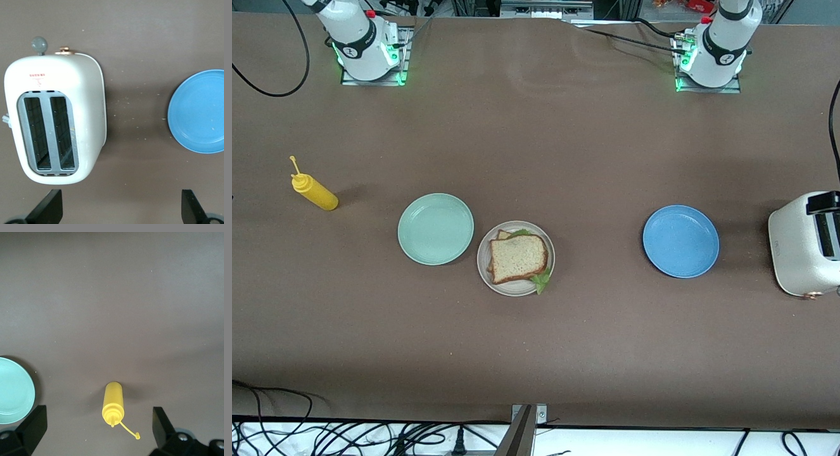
the toaster at (54,123) L/R of the fingertips	Left.
gripper advance needed to reach the toaster at (54,123)	16.5 centimeters.
